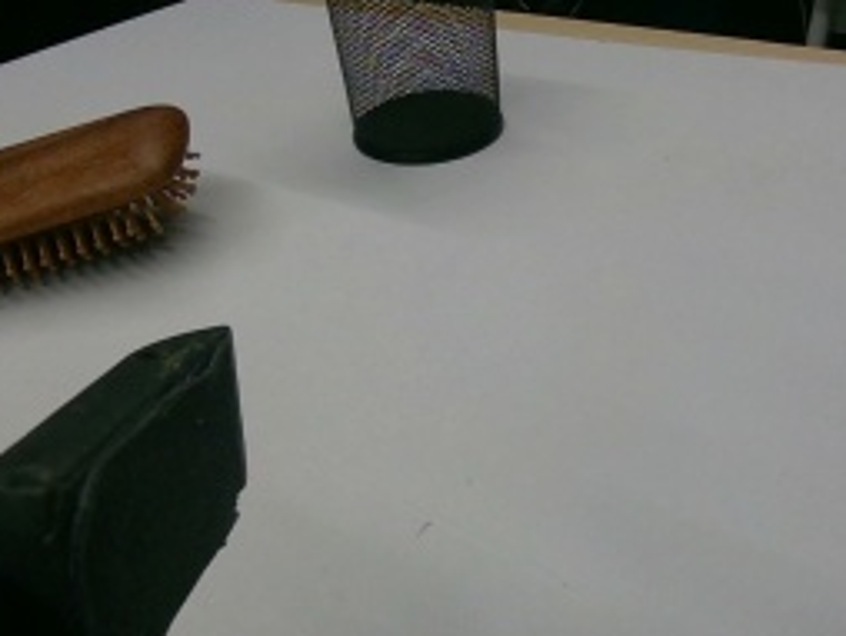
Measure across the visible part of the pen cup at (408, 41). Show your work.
True size ≈ 7.5 cm
Edge pixels: (339, 46), (495, 36)
Size in pixels = √((495 - 339)² + (46 - 36)²) = 156 px
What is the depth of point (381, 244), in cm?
31.5
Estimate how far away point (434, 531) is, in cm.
19.9
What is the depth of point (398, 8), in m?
0.322
